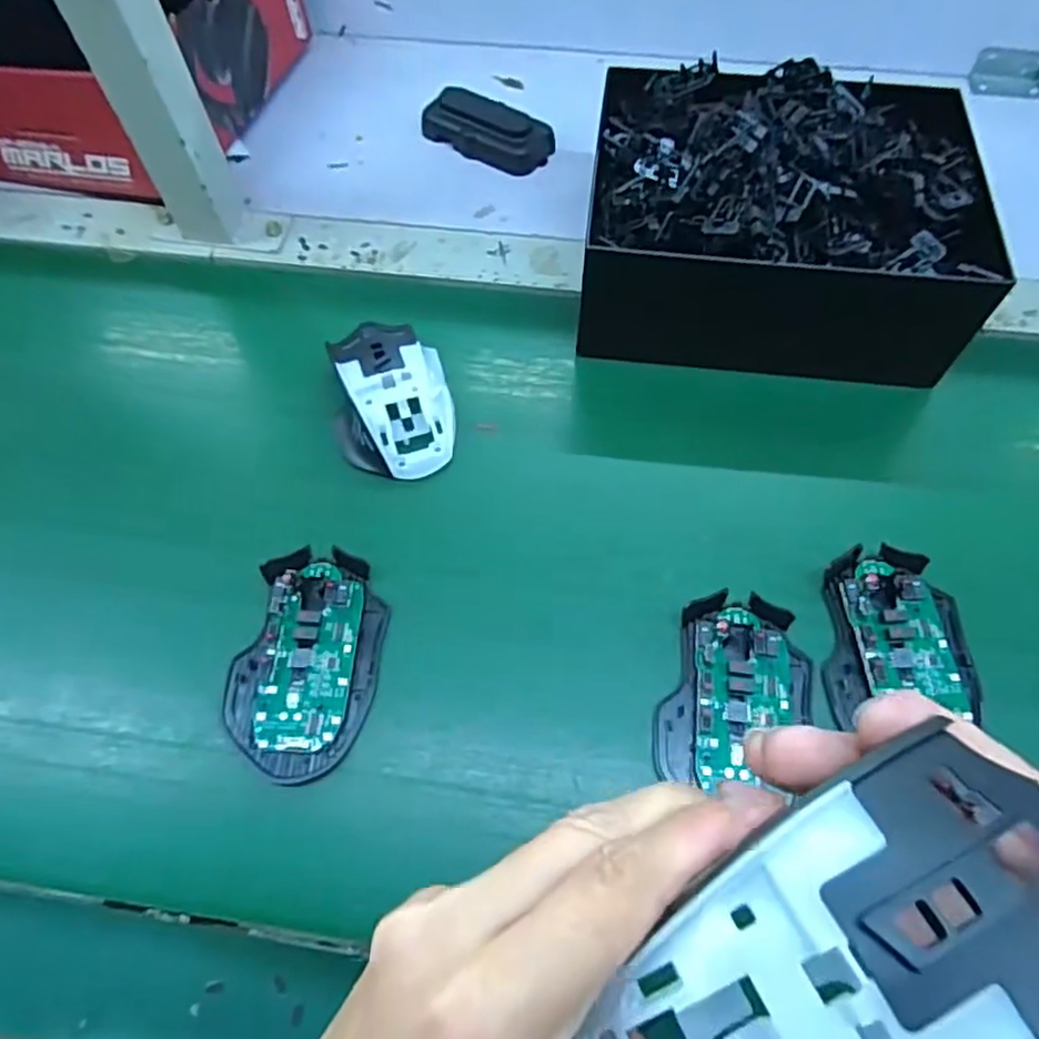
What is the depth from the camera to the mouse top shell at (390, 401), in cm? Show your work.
Edge pixels: (390, 325), (391, 479)
Actual size parallel to the image plane ≈ 9.5 cm
Apparent size = √((391 − 390)² + (479 − 325)²) = 154 px
Focal length ≈ 700 px
Distance from the camera = focal length × actual size ÷ apparent size = 700 × 9.5 ÷ 154 = 43.2 cm
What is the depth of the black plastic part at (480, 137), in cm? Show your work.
Edge pixels: (425, 106), (551, 155)
Actual size parallel to the image plane ≈ 10.8 cm
Apparent size = √((551 − 425)² + (155 − 106)²) = 135 px
Distance from the camera = focal length × actual size ÷ apparent size = 700 × 10.8 ÷ 135 = 56.0 cm
